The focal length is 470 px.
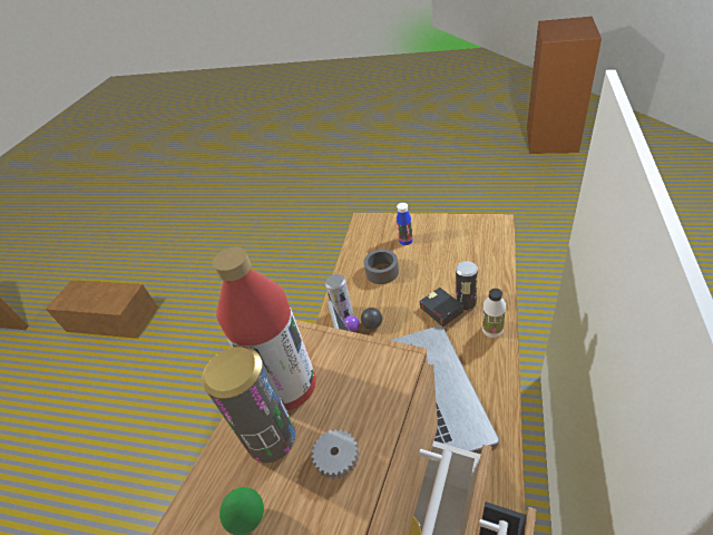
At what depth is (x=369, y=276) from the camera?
52.79 inches

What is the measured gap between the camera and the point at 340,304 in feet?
3.971

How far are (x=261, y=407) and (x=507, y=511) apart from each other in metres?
0.536

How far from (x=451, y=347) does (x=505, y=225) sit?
50.1 cm

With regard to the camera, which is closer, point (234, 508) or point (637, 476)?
point (234, 508)

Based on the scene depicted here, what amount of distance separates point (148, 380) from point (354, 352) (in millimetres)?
2138

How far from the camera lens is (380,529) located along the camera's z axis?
1.397ft

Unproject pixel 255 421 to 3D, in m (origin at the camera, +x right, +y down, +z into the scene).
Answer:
(-0.091, 0.139, 0.420)

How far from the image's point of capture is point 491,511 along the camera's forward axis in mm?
758

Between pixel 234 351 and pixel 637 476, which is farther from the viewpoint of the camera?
pixel 637 476

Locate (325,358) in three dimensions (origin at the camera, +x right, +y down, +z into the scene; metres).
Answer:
(-0.037, 0.109, 0.561)

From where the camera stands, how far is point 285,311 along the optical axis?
443 millimetres

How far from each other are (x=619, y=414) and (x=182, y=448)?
1.797 m

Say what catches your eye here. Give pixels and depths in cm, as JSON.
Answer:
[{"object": "bottle", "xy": [403, 224], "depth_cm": 138.7}, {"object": "ball", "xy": [371, 318], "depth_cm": 118.7}]

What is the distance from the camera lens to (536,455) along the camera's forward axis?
5.938 ft

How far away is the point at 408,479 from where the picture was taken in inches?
19.95

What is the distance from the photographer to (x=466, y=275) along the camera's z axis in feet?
3.717

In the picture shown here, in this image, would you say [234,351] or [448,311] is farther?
[448,311]
